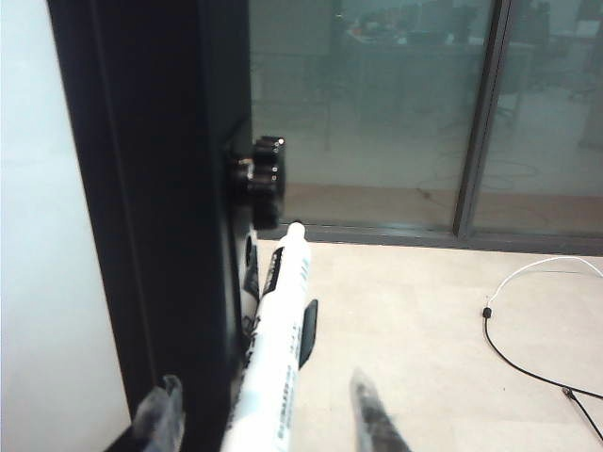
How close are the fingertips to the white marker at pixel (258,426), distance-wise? The gap is 8 mm.
